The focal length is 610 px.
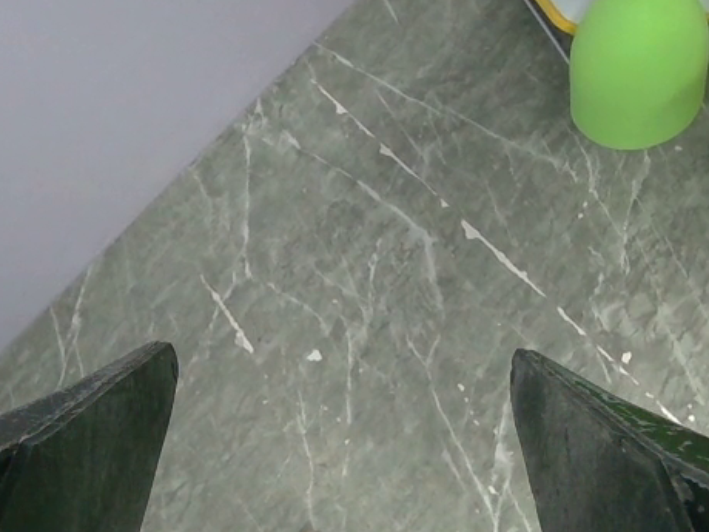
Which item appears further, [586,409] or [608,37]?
[608,37]

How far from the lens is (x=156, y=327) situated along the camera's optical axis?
0.62 m

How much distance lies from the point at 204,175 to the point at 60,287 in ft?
0.69

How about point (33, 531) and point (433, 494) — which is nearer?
point (33, 531)

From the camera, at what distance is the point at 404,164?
1.886ft

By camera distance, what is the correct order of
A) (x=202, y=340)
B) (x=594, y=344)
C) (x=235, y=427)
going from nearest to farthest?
(x=594, y=344)
(x=235, y=427)
(x=202, y=340)

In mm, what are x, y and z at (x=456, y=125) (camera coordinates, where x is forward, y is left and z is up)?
(569, -96, 131)

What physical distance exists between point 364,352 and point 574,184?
0.23 m

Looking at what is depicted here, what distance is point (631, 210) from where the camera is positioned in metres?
0.49

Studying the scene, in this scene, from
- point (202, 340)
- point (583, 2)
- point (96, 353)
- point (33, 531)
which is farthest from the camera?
point (96, 353)

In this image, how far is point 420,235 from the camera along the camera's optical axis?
0.55 m

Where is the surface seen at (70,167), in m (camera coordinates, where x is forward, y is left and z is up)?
(0.579, 0.275, 0.095)

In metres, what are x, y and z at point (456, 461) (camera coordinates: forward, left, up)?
(0.478, -0.082, -0.157)

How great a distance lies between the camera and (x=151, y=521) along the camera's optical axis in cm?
55.3

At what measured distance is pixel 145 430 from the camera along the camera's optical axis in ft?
0.42

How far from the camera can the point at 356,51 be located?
0.63 meters

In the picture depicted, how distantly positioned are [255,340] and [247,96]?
0.878 ft

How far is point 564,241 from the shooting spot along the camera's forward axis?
1.646 feet

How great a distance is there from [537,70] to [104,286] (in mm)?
496

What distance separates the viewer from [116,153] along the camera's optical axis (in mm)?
602

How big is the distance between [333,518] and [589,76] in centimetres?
38.5

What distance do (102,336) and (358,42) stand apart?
0.41 meters

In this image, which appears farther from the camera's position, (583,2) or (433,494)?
(433,494)
